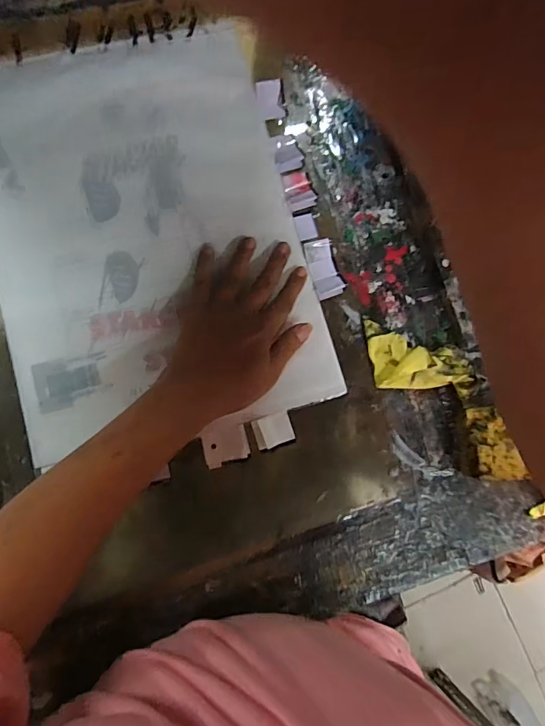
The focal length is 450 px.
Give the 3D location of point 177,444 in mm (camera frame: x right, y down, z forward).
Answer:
(-79, 67, 368)

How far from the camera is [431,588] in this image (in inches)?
50.69

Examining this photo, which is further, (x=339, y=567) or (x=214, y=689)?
(x=339, y=567)

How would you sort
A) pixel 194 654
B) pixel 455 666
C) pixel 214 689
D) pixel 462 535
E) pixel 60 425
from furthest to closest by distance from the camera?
pixel 455 666
pixel 462 535
pixel 60 425
pixel 194 654
pixel 214 689

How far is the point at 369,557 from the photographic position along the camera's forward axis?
44.2cm

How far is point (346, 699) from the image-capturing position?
0.273 meters

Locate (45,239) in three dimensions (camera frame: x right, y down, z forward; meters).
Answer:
(-0.223, -0.122, 0.420)

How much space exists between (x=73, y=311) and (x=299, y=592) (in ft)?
1.120

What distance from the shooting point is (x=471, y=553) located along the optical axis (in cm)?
46.3

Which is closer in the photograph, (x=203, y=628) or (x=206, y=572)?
(x=203, y=628)

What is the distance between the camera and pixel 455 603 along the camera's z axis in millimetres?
1274

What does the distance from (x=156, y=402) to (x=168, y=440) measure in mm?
33

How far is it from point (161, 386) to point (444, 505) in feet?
0.996

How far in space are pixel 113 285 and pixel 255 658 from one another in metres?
0.334

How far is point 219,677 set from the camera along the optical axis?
30.6cm

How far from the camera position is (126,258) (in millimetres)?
430

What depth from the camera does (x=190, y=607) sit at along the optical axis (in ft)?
1.335

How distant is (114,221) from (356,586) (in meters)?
0.425

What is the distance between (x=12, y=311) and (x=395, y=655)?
52.7 cm

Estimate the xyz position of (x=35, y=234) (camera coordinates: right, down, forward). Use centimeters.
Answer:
(-23.3, -12.6, 41.8)

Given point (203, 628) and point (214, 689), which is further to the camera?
point (203, 628)

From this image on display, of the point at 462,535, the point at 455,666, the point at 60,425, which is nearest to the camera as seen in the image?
the point at 60,425

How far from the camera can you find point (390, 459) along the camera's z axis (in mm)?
458
